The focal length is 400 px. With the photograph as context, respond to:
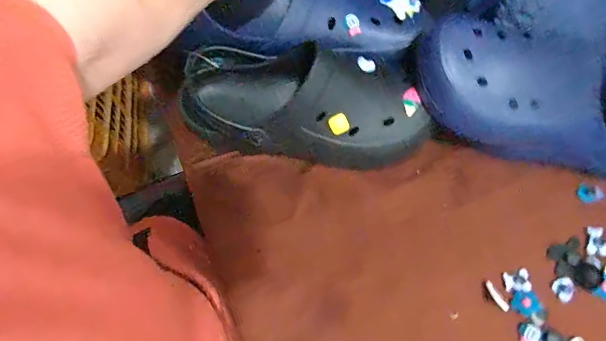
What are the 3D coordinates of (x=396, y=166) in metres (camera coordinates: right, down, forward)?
(0.106, -0.005, 0.450)

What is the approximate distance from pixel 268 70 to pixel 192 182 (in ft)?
0.493

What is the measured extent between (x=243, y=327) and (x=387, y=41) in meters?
0.339

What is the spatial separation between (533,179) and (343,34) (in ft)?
0.870

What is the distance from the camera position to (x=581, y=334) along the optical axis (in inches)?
15.21

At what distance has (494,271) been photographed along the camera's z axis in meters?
0.409

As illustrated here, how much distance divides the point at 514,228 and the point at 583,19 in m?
0.233

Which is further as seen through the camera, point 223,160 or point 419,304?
point 223,160

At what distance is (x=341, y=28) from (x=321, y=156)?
5.57 inches

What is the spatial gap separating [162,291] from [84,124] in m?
0.129

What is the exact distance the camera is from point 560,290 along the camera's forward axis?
1.307 ft

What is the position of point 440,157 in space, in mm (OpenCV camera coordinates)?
(157, -14, 455)

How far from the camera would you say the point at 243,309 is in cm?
41.0

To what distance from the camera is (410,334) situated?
390mm

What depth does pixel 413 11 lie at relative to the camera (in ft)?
1.462

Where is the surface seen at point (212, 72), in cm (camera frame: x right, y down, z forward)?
(-10.0, -10.7, 43.9)

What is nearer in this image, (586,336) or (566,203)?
(586,336)

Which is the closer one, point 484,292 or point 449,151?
point 484,292

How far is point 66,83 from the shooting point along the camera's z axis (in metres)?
0.233

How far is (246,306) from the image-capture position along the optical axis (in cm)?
41.1

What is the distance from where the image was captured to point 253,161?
0.452 metres
